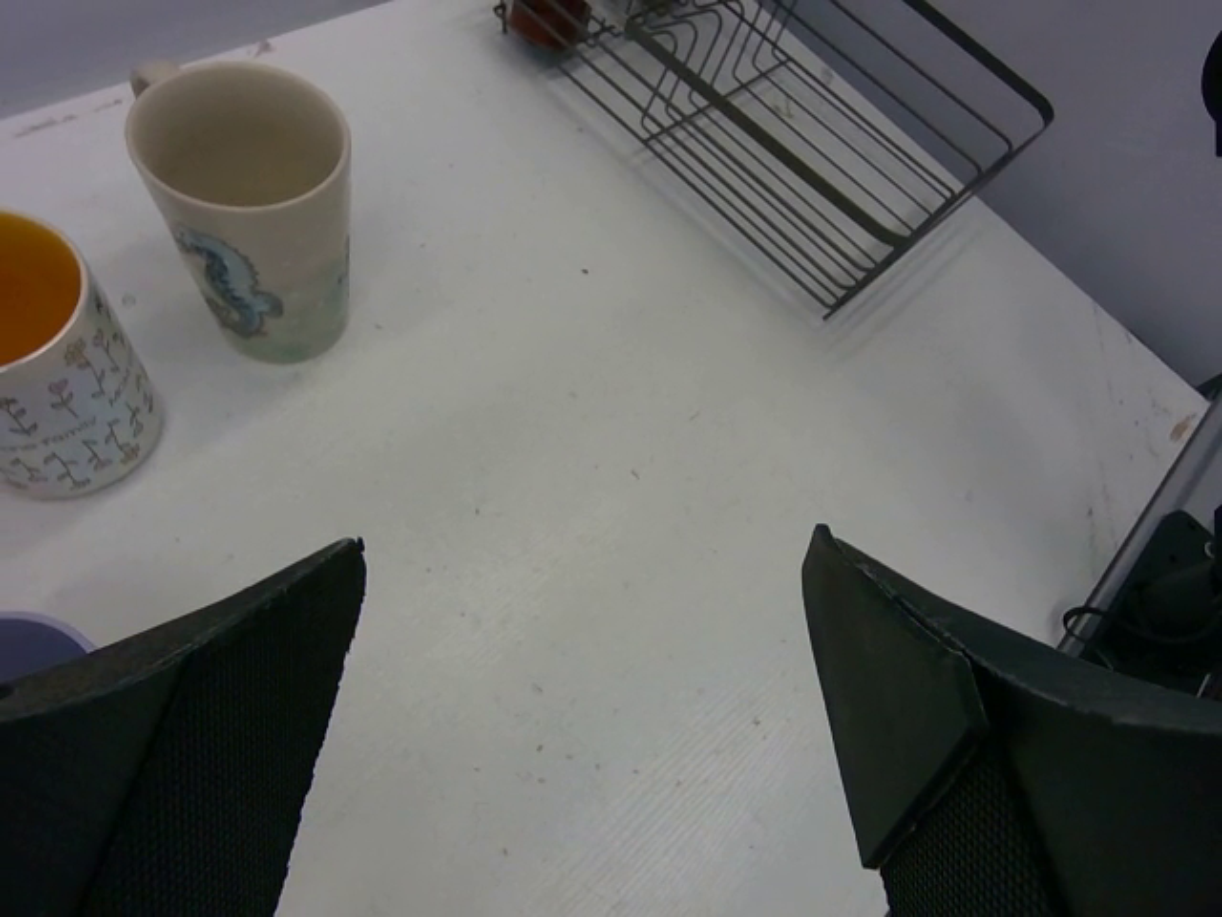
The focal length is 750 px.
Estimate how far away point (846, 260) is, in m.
0.594
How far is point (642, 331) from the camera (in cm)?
51.5
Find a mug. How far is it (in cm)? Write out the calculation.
Pixel: (239, 148)
Opposite edges: (235, 346), (239, 63)
Size in the image = sqrt((239 - 235)**2 + (346 - 63)**2) = 283 px
True size ~ 14.5 cm
Depth = focal length * true size / size in the image = 750 * 14.5 / 283 = 38.4 cm
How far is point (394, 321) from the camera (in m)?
0.470
